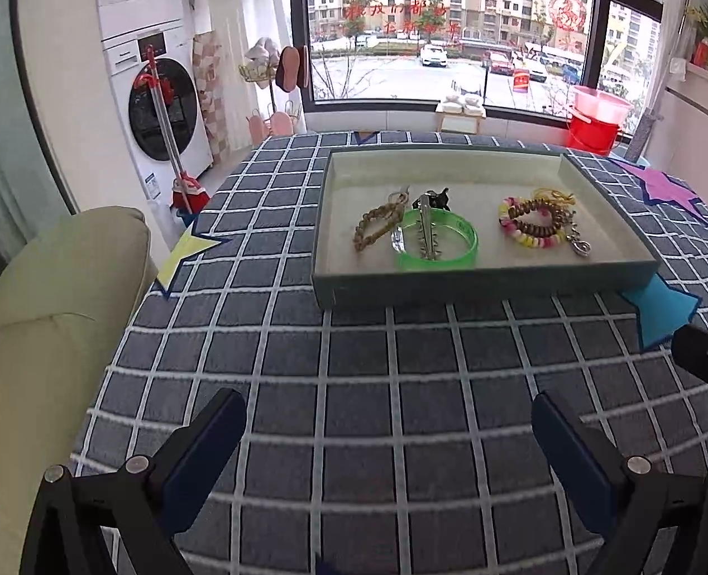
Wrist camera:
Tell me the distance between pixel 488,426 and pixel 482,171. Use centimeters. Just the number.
29.4
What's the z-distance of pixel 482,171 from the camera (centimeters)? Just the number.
36.1
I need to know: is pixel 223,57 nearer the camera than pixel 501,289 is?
no
